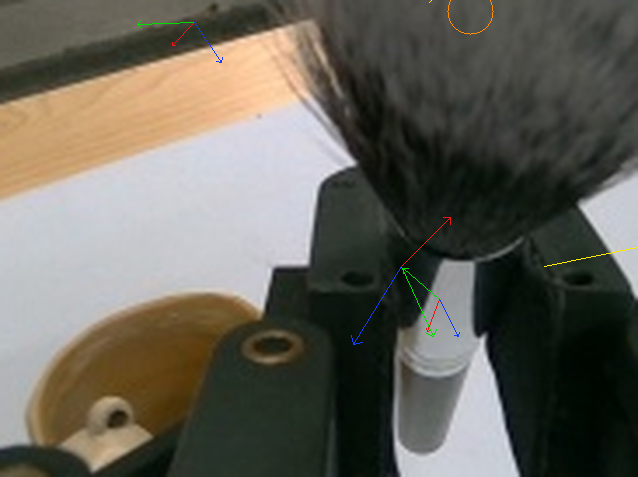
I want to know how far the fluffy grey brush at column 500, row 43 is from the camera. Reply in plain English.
61 millimeters.
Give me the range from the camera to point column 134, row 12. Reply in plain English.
About 1553 millimeters.
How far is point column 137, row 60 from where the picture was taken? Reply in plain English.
Estimated at 1438 millimeters.
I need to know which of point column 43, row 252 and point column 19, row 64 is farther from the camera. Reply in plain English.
Point column 19, row 64 is deeper.
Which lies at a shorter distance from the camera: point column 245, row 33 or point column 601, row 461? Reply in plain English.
Should be point column 601, row 461.
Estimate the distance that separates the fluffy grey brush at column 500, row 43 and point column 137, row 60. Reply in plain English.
About 1459 millimeters apart.
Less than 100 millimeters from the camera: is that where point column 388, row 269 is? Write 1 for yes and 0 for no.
1
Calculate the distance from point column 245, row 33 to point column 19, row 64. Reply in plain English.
It comes to 436 millimeters.
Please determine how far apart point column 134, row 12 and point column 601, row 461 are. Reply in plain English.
I'd say 1606 millimeters.
